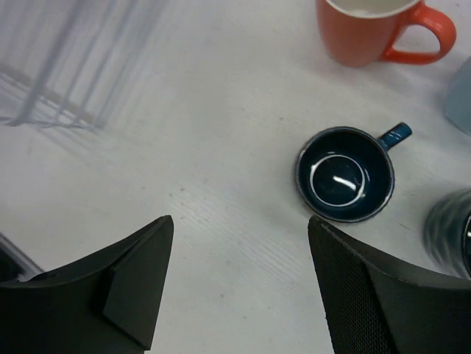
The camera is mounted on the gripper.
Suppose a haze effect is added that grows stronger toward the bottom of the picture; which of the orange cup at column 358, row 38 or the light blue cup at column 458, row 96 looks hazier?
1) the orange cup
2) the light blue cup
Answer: 2)
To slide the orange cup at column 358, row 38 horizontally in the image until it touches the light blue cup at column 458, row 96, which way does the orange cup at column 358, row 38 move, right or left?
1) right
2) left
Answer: 1)
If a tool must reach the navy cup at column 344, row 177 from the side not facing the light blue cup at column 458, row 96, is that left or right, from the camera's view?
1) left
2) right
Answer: 1)
